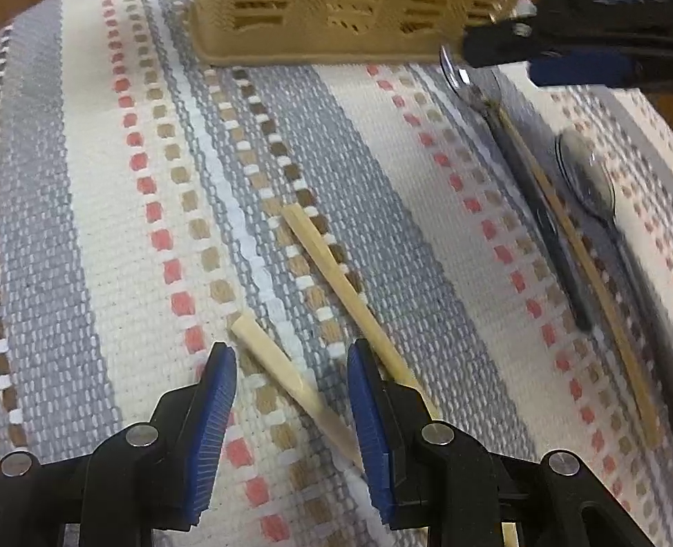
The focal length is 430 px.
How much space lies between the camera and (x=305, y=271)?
14.9cm

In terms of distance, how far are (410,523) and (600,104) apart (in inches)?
12.38

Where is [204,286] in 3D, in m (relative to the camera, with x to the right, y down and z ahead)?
(-0.044, 0.005, 0.139)

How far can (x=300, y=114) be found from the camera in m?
0.182

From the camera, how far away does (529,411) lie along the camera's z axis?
5.68 inches

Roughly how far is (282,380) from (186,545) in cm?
6.1

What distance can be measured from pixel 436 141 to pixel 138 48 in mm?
161

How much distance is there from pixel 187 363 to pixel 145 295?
0.028m

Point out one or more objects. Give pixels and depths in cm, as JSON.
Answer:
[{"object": "striped cloth", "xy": [130, 222], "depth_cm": 14.2}, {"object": "chopstick", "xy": [584, 264], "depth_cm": 18.1}]

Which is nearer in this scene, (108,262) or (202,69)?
(108,262)

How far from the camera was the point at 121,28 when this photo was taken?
0.188m

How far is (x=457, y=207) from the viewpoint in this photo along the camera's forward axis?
17.7 cm

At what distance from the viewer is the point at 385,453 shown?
0.078 metres

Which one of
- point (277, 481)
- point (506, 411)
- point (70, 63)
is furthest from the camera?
point (70, 63)

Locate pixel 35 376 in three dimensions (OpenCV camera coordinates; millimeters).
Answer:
(-98, 36, 111)

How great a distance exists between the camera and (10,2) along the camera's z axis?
0.850ft

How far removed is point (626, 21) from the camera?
9.0 cm
